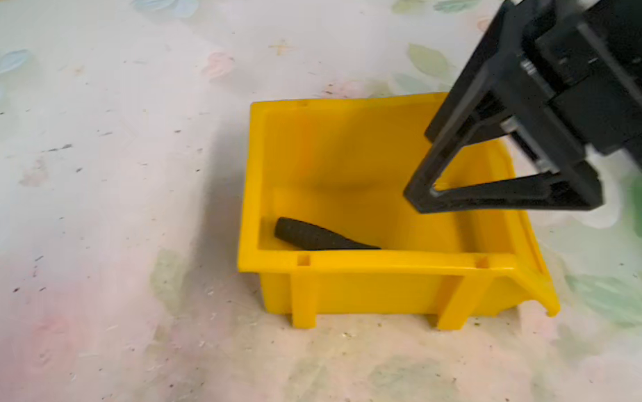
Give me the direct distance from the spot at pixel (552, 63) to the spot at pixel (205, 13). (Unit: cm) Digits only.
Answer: 41.9
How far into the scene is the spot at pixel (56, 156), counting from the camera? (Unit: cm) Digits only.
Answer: 38.6
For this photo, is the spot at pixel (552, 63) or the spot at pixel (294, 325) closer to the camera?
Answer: spot at pixel (552, 63)
